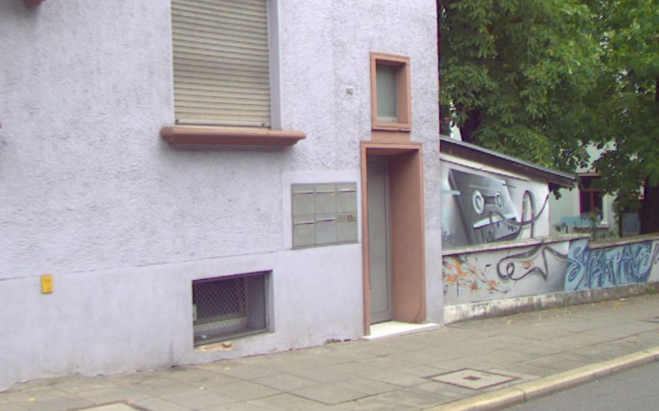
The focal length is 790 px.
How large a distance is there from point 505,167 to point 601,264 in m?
3.35

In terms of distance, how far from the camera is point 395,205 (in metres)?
10.8

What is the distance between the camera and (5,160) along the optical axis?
613 centimetres

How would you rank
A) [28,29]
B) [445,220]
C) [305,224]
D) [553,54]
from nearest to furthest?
[28,29]
[305,224]
[445,220]
[553,54]

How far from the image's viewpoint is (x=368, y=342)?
29.4 ft

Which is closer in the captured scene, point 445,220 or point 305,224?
point 305,224

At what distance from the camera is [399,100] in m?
10.4

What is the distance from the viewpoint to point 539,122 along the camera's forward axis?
18954 mm

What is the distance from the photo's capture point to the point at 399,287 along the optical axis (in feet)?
35.3

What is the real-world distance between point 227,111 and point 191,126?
847 millimetres

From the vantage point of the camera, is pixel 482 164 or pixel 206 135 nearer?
pixel 206 135

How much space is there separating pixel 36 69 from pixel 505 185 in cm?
833

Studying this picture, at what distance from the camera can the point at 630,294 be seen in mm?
15464

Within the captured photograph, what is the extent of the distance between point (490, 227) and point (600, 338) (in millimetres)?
2910

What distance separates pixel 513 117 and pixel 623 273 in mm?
3446

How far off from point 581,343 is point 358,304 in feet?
8.29

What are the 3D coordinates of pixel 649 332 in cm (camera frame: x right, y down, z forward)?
(401, 157, 1086)

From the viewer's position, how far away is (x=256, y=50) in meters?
8.51

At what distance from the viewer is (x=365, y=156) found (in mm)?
9641

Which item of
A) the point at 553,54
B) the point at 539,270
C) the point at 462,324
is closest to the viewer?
the point at 462,324

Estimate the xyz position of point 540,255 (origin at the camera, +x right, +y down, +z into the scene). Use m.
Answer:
(3.29, 0.77, 13.30)

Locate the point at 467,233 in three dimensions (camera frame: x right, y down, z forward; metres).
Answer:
(1.98, 0.40, 12.08)

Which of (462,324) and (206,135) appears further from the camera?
(462,324)
